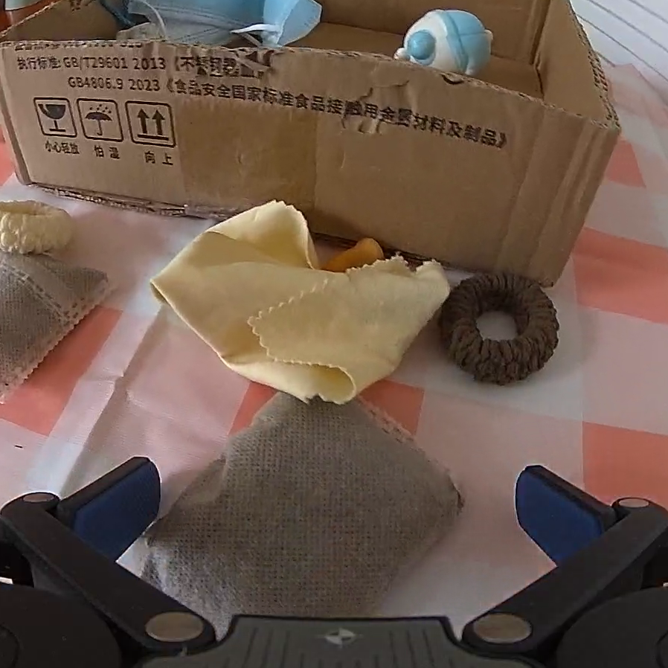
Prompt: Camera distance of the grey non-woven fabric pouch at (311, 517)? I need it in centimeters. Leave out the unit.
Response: 14.1

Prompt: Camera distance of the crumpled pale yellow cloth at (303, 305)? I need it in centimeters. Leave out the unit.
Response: 16.8

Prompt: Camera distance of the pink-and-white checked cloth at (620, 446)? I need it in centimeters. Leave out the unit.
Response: 17.0

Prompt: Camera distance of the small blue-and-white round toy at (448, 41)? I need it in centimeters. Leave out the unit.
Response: 27.0

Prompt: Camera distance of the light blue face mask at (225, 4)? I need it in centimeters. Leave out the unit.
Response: 29.6

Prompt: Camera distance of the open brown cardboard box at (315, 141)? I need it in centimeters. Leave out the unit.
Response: 18.5

